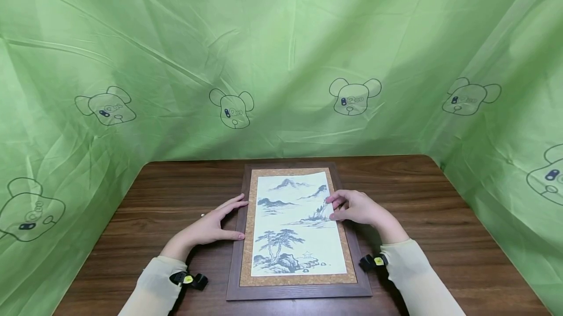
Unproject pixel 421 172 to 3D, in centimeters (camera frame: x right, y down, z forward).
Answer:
(44.7, 5.4, 66.3)

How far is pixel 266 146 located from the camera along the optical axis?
66.8 cm

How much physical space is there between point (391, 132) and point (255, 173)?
0.436m

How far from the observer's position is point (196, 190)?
62.4 cm

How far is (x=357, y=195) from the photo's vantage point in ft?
1.569

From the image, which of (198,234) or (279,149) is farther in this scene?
(279,149)

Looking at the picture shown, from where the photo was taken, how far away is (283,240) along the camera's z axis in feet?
1.643

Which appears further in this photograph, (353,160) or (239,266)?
(353,160)

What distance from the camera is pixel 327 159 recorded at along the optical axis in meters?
0.686

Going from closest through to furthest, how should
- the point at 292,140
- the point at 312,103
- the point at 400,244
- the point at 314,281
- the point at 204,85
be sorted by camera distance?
the point at 400,244, the point at 314,281, the point at 204,85, the point at 312,103, the point at 292,140

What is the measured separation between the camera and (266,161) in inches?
27.33

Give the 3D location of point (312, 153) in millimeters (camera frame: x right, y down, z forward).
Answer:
(97, -16, 687)

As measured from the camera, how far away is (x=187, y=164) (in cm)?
71.4

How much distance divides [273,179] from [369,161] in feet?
1.093

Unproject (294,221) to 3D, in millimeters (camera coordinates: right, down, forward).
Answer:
(29, 184, 532)

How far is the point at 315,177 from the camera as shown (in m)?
0.621

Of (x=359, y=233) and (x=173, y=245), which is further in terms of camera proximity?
(x=359, y=233)

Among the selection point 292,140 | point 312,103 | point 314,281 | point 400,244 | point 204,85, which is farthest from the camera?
point 292,140

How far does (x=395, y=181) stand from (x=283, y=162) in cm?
35.9

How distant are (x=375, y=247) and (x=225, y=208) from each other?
1.290ft

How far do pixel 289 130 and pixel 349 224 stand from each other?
332mm

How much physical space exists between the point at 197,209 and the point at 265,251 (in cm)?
23.9

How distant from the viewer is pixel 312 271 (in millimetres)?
450
